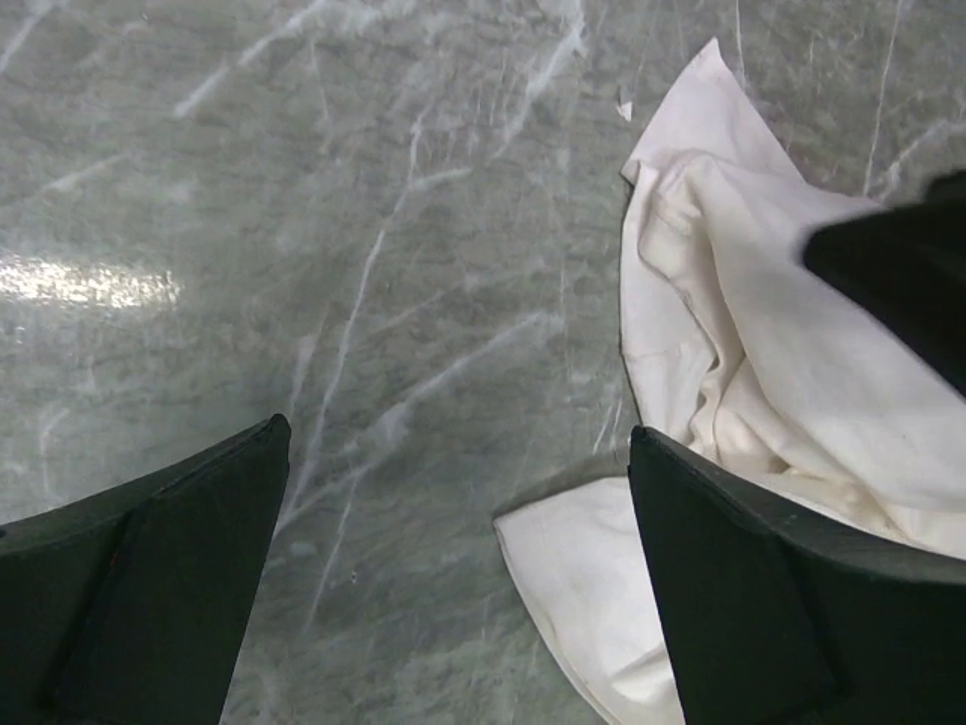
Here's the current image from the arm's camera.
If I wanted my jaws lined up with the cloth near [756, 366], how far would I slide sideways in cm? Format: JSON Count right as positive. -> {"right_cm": 13.4}
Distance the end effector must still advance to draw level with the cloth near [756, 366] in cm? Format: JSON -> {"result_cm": 9.6}
